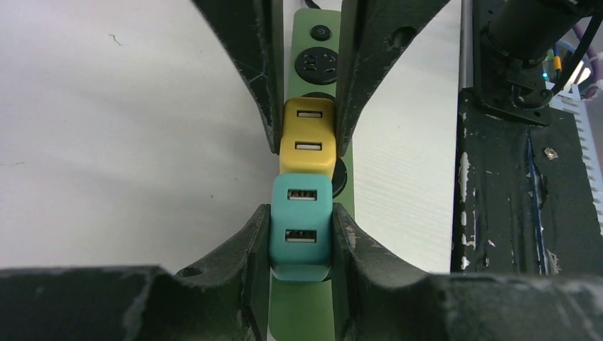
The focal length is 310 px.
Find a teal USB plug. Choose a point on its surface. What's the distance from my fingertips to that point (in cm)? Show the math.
Where the fingertips would meet: pixel (302, 210), depth ≈ 14.9 cm
Teal USB plug: pixel (302, 191), depth ≈ 13.0 cm
Ahead = object depth − fingertip depth = 13.0 − 14.9 = -1.9 cm
Right of the fingertips ≈ 0.0 cm
Down from the fingertips ≈ -1.0 cm
Distance = √(ahead² + right² + down²) = √((-1.9)² + 0.0² + (-1.0)²) = 2.1 cm
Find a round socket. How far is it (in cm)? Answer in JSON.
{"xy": [317, 58], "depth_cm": 22.8}
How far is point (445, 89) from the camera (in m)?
0.294
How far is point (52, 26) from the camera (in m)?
0.258
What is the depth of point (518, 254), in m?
0.224
